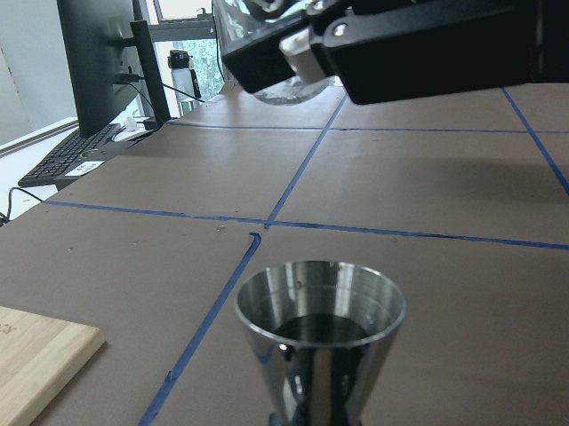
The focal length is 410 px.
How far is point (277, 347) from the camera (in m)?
0.152
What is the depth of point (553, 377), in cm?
32.5
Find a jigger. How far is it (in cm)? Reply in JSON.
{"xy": [323, 319], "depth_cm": 18.5}
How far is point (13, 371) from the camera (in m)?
0.349
